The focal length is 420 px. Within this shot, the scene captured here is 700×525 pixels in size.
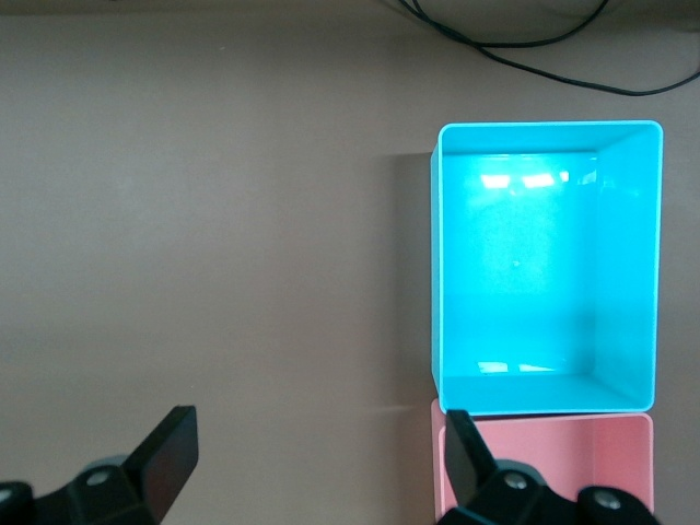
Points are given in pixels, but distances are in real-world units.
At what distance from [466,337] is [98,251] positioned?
0.505 meters

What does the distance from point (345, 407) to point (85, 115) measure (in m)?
0.518

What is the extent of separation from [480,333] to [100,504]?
1.719 feet

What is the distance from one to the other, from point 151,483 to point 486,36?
0.599m

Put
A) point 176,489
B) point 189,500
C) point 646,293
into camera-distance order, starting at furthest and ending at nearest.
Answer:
point 189,500
point 646,293
point 176,489

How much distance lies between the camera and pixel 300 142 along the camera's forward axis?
0.552 metres

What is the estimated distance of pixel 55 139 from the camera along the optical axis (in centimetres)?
55.3

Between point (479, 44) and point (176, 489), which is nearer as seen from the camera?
point (176, 489)

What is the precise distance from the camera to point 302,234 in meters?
0.560

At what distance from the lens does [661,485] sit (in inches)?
22.79

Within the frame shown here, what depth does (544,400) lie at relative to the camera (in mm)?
490

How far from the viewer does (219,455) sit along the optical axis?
57.9 centimetres

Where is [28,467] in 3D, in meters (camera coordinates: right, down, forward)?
(-0.447, 0.281, 0.581)

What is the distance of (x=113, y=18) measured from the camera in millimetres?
542

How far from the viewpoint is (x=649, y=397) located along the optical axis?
46.6 cm

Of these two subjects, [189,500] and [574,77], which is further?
[189,500]

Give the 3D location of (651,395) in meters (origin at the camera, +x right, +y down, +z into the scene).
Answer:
(0.330, 0.145, 0.463)
